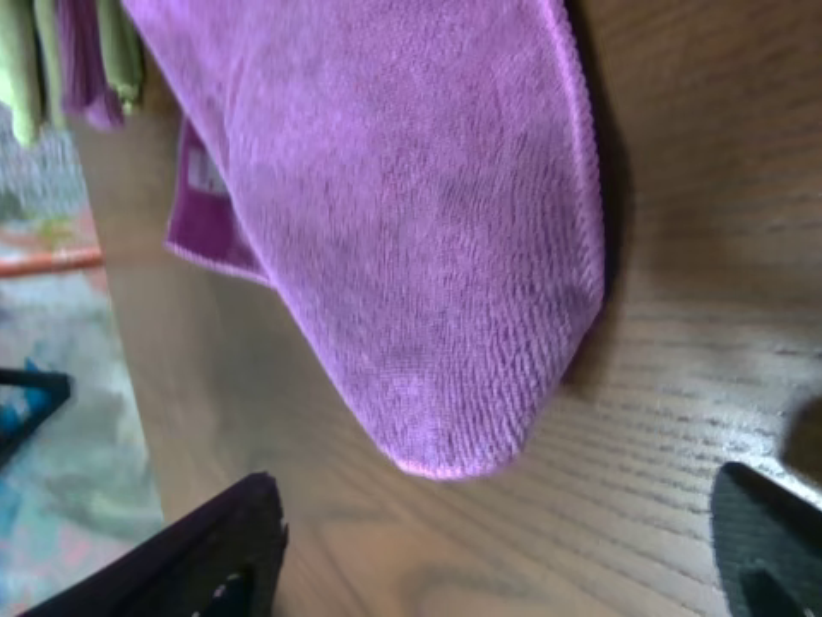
> How far is the cloth @ (393,119) in front of your fingers, counting only the gripper's forward direction? No need to be exact. Reply in plain English.
Still 8 cm.
> I'm trying to aim at the cloth @ (393,119) — tell me the sideways and up/down shift. No need to be exact. Reply in plain English.
Just 2 cm left and 6 cm up.
